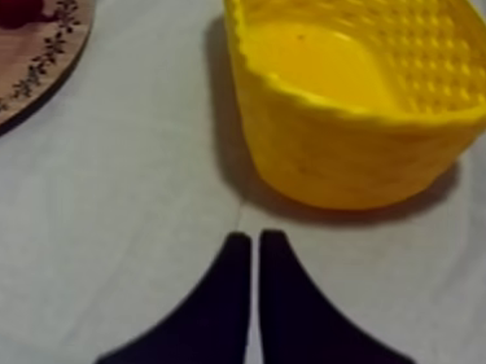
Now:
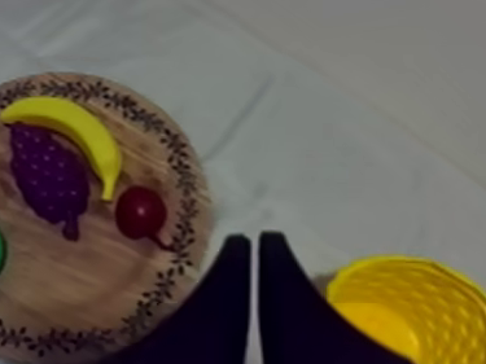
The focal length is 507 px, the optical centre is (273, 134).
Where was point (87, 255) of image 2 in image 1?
out of view
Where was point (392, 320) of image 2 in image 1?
[324, 29]
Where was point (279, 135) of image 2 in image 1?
out of view
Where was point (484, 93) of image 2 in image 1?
out of view
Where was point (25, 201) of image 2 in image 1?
out of view
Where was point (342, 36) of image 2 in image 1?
out of view
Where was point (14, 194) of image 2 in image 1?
out of view
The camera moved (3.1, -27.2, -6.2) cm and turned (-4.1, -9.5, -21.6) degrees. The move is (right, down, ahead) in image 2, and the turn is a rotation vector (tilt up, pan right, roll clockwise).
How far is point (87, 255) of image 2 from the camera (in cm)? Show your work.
Same point in image 1: out of view, so can't triangulate
Depth ≈ 42.8 cm
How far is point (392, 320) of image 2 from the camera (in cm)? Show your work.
Same point in image 1: (324, 29)
Lens distortion: too large to triangulate
Depth ≈ 47.2 cm
